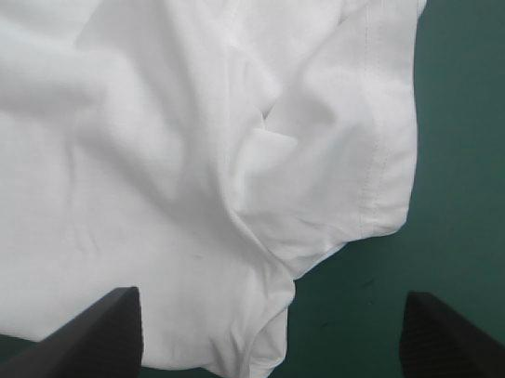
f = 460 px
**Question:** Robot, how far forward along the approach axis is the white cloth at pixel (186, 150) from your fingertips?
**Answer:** 12.6 cm

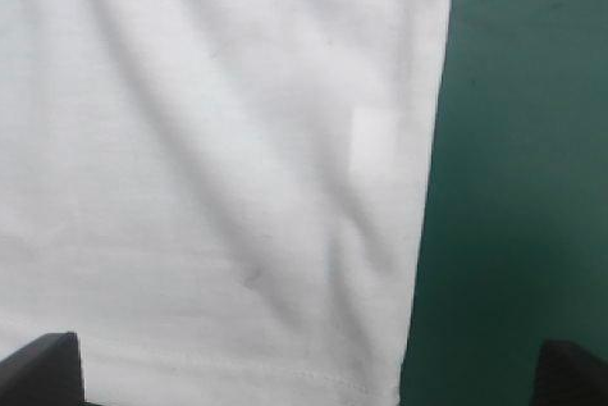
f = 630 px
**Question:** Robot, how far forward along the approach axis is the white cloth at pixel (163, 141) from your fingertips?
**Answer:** 9.1 cm

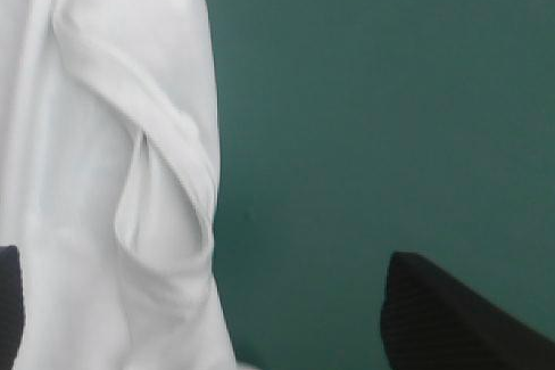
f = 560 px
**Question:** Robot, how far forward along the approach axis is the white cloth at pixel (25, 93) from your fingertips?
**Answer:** 20.2 cm

